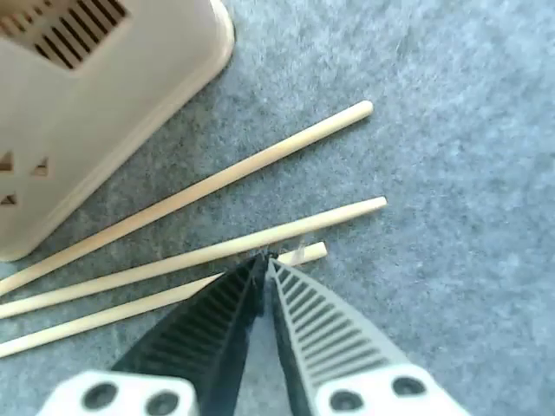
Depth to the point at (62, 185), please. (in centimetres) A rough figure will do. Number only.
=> 15
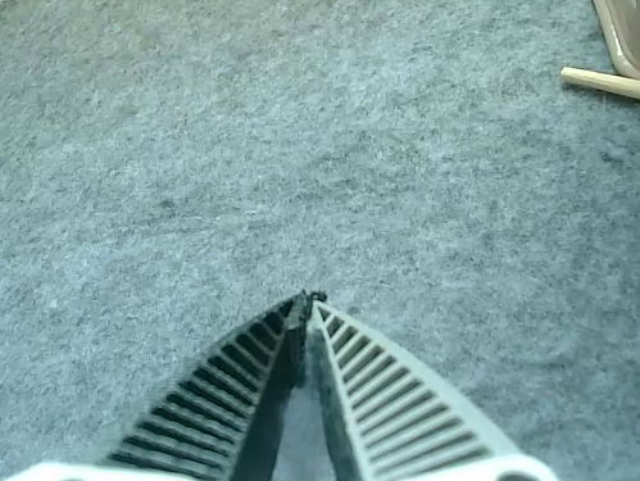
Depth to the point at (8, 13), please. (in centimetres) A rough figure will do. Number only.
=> 36
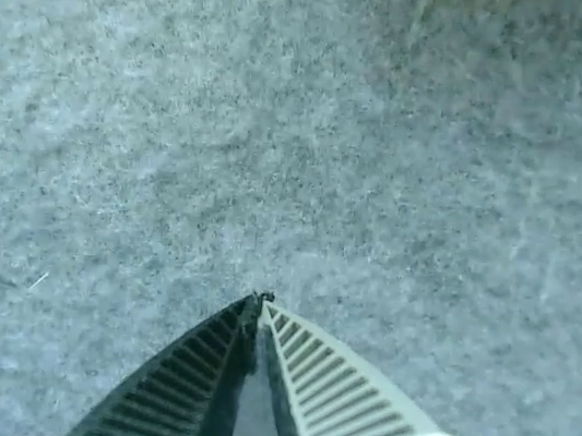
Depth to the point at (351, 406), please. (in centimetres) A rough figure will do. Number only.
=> 9
